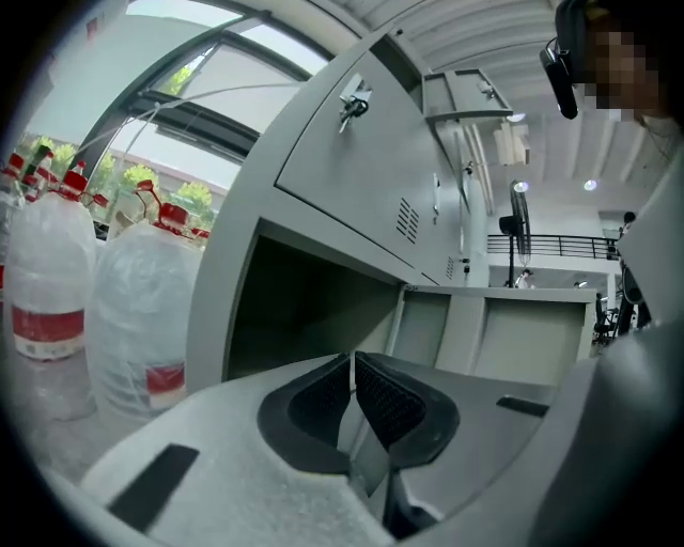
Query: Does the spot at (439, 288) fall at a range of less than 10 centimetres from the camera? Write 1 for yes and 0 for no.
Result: 0
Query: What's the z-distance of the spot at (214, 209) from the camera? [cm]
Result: around 59.2 centimetres
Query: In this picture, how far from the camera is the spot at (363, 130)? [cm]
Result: around 17.7 centimetres
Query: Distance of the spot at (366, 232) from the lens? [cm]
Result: around 19.0 centimetres
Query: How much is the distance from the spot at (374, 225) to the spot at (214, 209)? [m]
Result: around 0.792 metres
